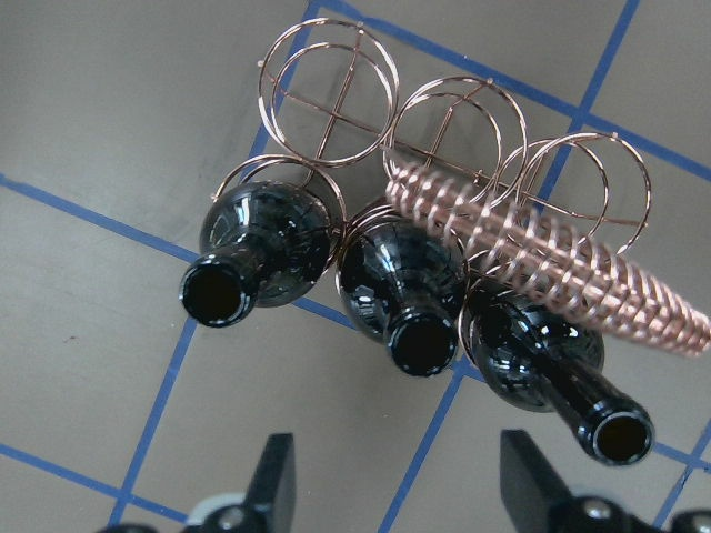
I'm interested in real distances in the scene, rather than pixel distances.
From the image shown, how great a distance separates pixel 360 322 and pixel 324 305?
16.5cm

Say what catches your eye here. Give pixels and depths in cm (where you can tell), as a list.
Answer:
- bottles [267,239]: 24.0 cm
- back hoops [333,82]

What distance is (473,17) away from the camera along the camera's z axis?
412 millimetres

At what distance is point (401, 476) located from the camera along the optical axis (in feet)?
1.568

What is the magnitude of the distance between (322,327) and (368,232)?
0.598 feet

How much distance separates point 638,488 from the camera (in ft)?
1.576

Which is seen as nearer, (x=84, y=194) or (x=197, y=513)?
(x=84, y=194)

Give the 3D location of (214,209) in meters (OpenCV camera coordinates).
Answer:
(-0.080, -0.029, 0.279)

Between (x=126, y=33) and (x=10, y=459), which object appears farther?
(x=10, y=459)

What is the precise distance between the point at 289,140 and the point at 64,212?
7.97 inches

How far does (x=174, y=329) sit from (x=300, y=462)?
16.8cm

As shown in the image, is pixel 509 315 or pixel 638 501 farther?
pixel 638 501

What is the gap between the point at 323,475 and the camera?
478 mm

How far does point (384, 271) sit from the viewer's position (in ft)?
0.873

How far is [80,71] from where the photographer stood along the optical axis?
1.375ft

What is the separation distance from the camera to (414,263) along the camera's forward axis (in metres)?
0.265

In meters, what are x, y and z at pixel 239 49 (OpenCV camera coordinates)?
(-0.100, -0.174, 0.416)

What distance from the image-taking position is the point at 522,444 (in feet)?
0.465
